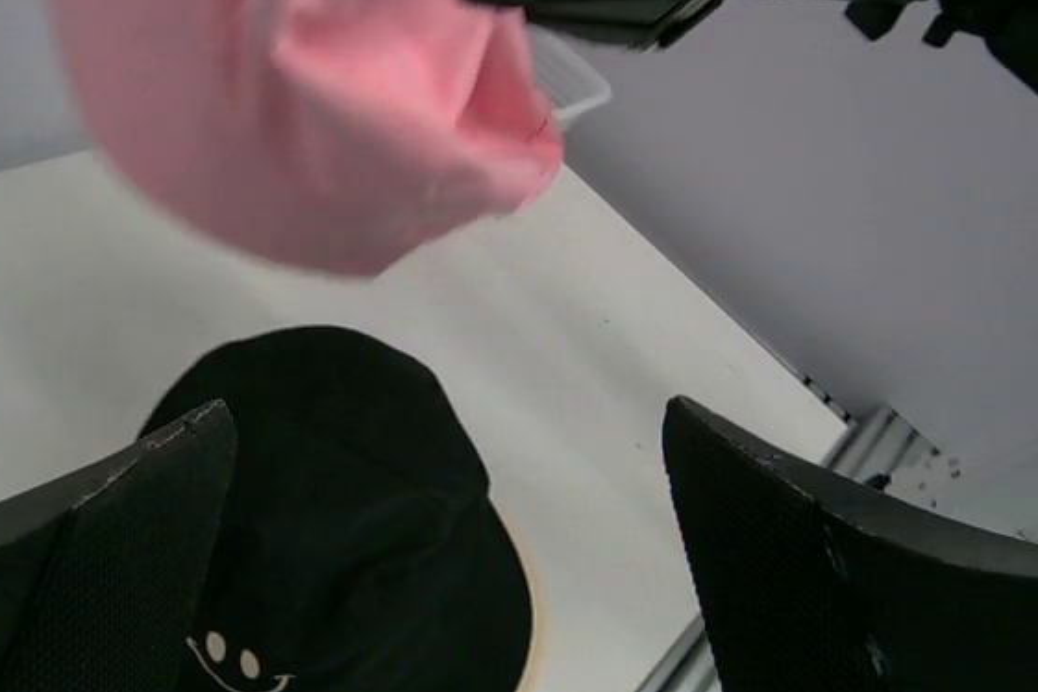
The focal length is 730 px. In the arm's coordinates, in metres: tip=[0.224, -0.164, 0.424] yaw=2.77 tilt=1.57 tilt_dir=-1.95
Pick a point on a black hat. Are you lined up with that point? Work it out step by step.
Black hat: at (363, 626)
Where the gripper would land, going straight down: (307, 674)
Error right in the picture ~ 0.019 m
Error up in the picture ~ 0.016 m
Picture right, in the arm's axes = (cos(yaw), sin(yaw)) = (cos(2.77), sin(2.77)) = (-0.932, 0.363)
Picture up, in the arm's axes = (-sin(yaw), cos(yaw)) = (-0.363, -0.932)
Move = error right * picture right + error up * picture up = 0.019 * (-0.932, 0.363) + 0.016 * (-0.363, -0.932) = (-0.024, -0.008) m
Goal = tip + move = (0.224, -0.164) + (-0.024, -0.008) = (0.200, -0.172) m
Length of the move = sqrt((-0.024)**2 + (-0.008)**2) = 0.025 m
Lined up (within 0.02 m)? 0.025 >= 0.02, so no
